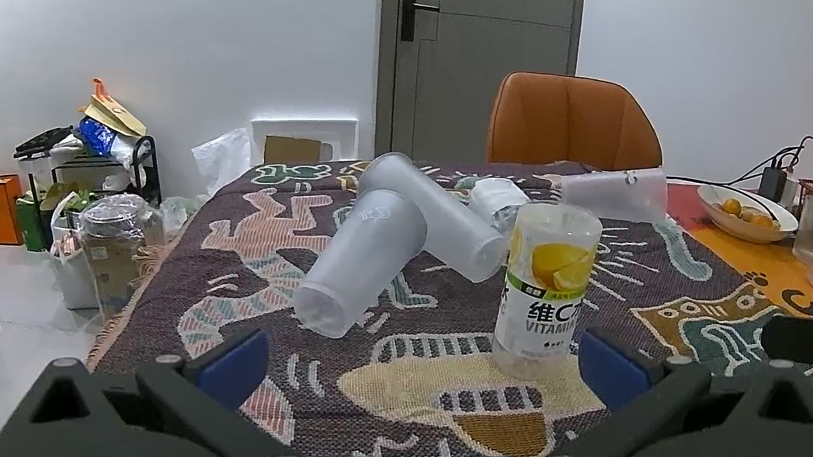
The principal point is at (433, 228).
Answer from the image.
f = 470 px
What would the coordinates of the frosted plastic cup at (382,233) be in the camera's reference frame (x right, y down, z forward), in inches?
(-1.5, 0.5, 16.9)
